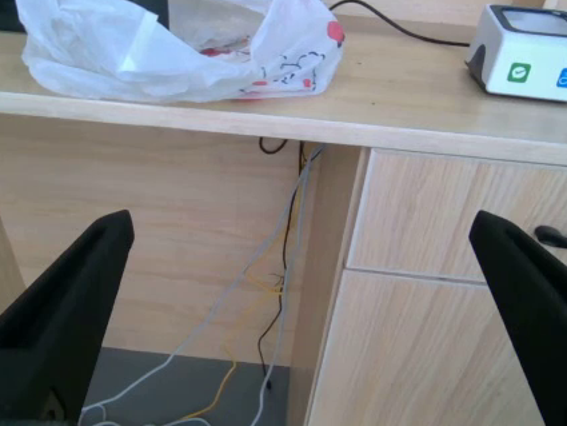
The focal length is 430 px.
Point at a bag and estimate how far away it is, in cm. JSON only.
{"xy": [180, 47], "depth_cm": 25.6}
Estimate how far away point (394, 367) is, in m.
0.513
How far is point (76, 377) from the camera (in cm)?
9.0
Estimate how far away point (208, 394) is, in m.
1.136
